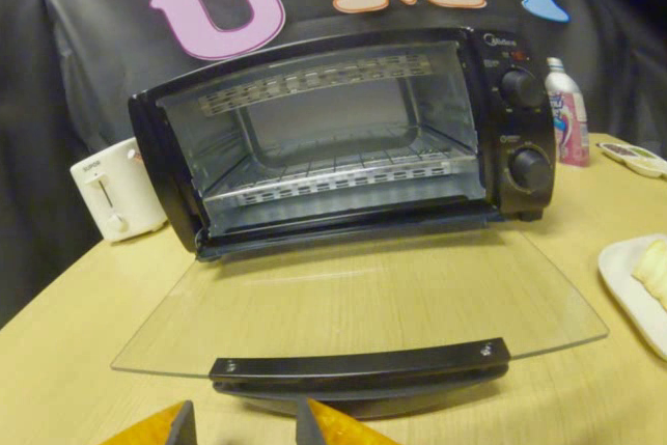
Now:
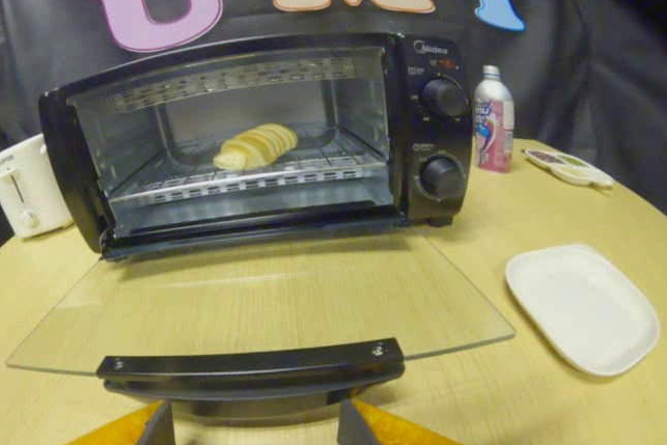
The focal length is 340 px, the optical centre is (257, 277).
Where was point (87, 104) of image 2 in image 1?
[175, 106]
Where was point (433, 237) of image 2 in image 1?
[525, 231]
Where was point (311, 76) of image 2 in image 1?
[390, 73]
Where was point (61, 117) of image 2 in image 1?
[152, 119]
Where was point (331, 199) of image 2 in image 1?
[422, 195]
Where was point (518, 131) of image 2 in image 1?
[590, 123]
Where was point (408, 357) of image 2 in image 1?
[515, 356]
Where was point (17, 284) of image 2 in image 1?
[107, 286]
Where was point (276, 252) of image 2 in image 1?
[374, 250]
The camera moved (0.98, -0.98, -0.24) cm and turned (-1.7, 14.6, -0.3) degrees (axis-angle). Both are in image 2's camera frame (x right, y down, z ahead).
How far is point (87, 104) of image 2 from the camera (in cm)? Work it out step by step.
Match in image 1: (175, 106)
Lens distortion: too large to triangulate
Depth ≈ 22.1 cm
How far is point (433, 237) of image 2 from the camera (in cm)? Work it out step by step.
Match in image 1: (525, 231)
Lens distortion: too large to triangulate
Depth ≈ 27.8 cm
